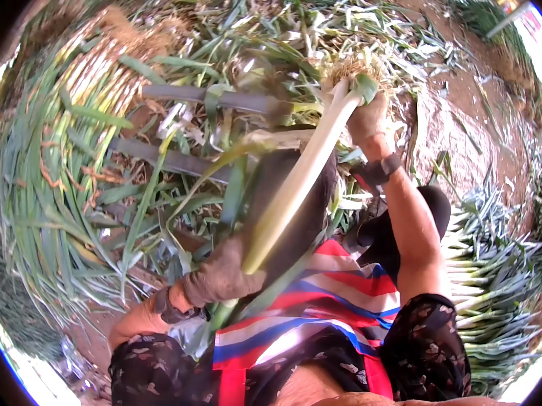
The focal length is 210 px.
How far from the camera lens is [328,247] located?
1.332 feet

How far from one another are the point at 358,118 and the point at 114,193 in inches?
23.84

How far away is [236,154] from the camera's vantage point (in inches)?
16.10

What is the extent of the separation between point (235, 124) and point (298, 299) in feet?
2.115

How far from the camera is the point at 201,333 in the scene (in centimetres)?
29.9

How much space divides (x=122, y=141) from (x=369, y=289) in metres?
0.733

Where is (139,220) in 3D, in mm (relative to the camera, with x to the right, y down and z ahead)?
(-328, 46, 441)

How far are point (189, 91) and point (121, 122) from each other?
9.08 inches

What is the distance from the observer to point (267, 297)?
318 millimetres

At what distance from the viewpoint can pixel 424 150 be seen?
2.464ft

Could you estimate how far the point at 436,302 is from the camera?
0.580 feet

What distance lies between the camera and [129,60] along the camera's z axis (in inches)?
15.08

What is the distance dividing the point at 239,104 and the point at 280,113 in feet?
0.329

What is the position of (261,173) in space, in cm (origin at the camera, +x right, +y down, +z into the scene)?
(-1.9, -6.0, 41.6)

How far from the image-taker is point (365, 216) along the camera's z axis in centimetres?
75.8

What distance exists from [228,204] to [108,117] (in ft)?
1.505

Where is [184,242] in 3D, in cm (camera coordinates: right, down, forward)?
(-19.6, 9.1, 43.8)

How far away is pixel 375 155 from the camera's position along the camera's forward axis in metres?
0.279
